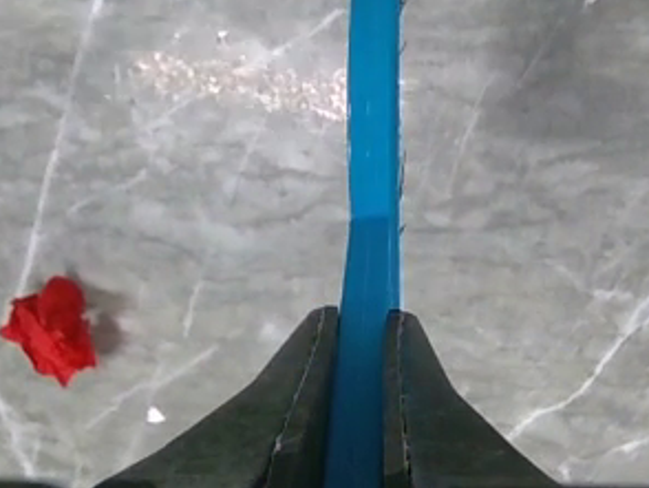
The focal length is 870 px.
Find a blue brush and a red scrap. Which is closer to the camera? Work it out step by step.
Blue brush: pixel (360, 449), depth: about 8.5 cm
Red scrap: pixel (47, 325), depth: about 35.9 cm
Compare the depths: 8.5 < 35.9
Closer: blue brush
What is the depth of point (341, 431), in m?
0.11
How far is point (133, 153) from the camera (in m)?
0.34
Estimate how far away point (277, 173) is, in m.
0.33
